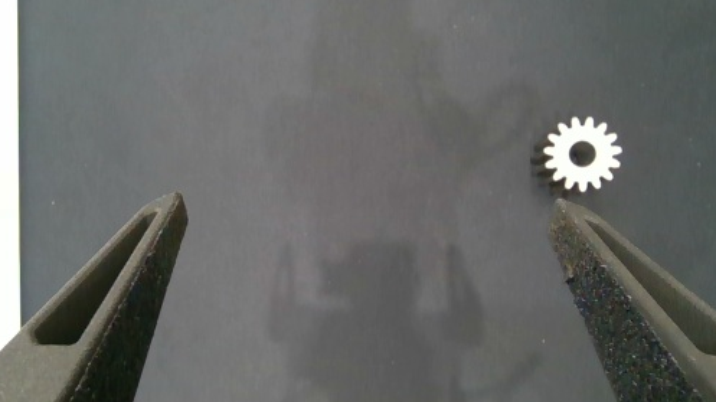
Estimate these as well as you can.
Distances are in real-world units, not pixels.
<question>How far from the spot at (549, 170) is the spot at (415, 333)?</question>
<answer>Around 13.0 cm.</answer>
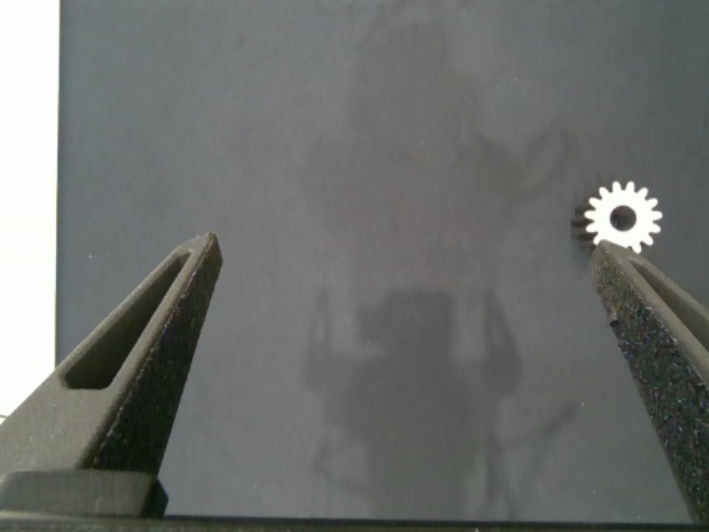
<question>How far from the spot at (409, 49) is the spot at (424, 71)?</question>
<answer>Around 1.8 cm.</answer>
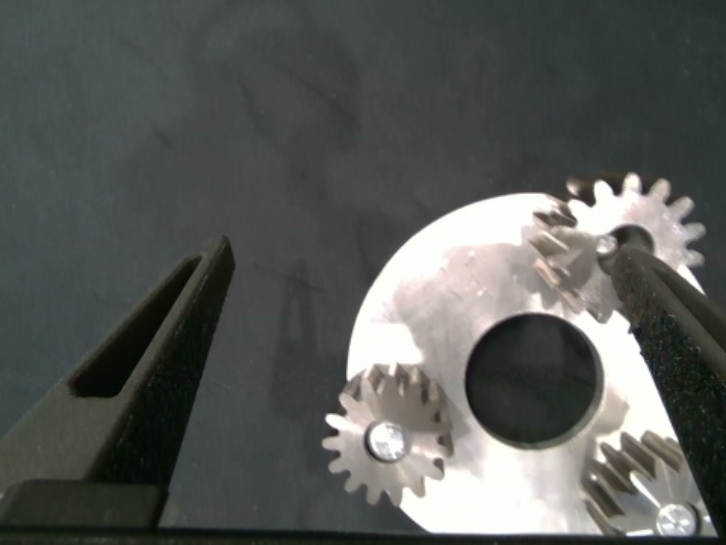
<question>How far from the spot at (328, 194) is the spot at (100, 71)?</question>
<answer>Around 10.9 cm.</answer>
